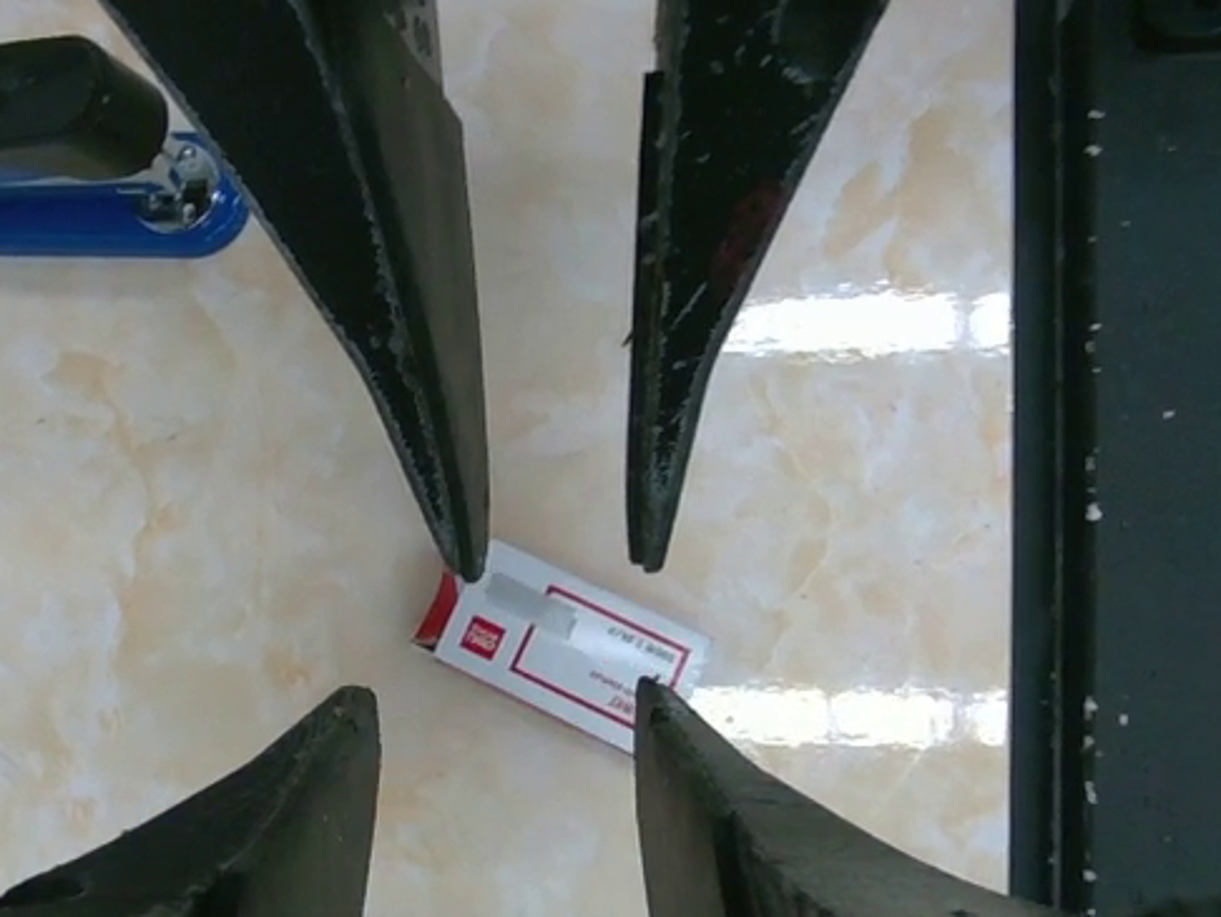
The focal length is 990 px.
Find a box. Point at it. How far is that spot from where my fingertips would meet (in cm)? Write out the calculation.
Where the fingertips would meet: at (501, 711), depth ≈ 14.9 cm
Box: at (528, 631), depth ≈ 28.2 cm
Forward = object depth − fingertip depth = 28.2 − 14.9 = 13.3 cm
Right of the fingertips ≈ 0.9 cm
Down from the fingertips ≈ -0.6 cm
Distance = √(forward² + right² + down²) = √(13.3² + 0.9² + (-0.6)²) = 13.3 cm
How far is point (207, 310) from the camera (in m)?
0.30
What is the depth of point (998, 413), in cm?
27.5
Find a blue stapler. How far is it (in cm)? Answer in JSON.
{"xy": [16, 149], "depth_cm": 24.3}
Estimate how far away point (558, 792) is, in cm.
28.5
